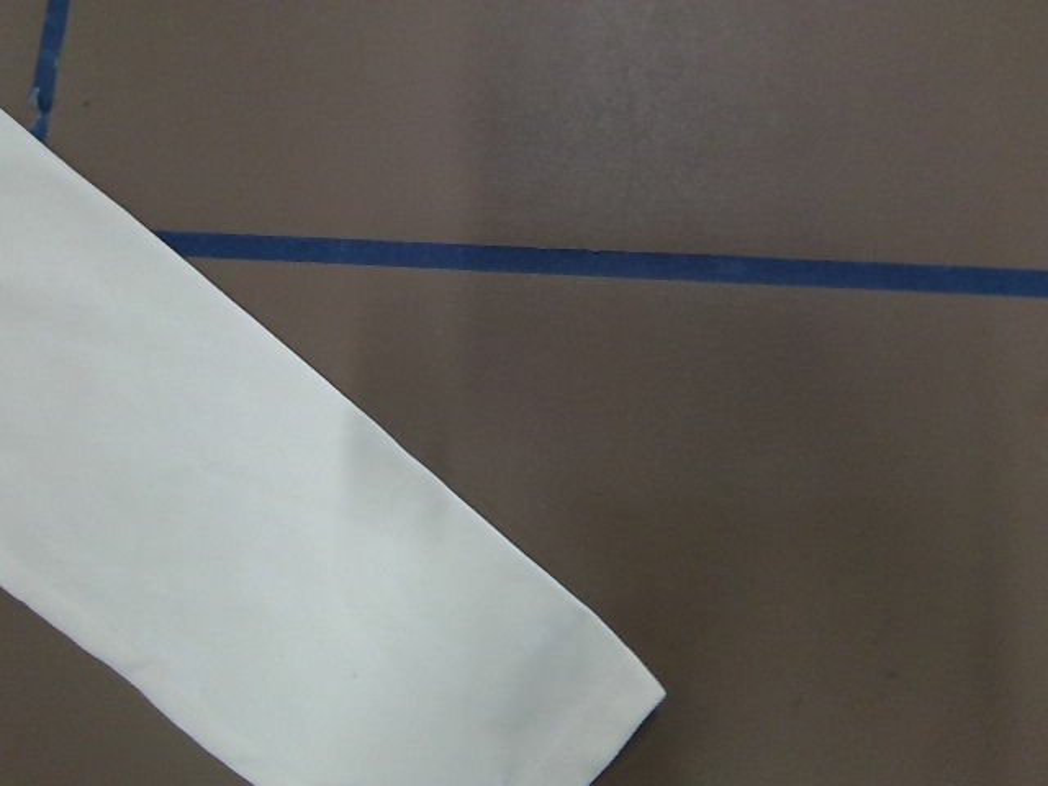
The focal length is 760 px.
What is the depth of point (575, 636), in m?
0.231
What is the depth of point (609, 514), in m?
0.235
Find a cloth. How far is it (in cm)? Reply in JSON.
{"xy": [213, 519], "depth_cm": 24.4}
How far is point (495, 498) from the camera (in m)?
0.238
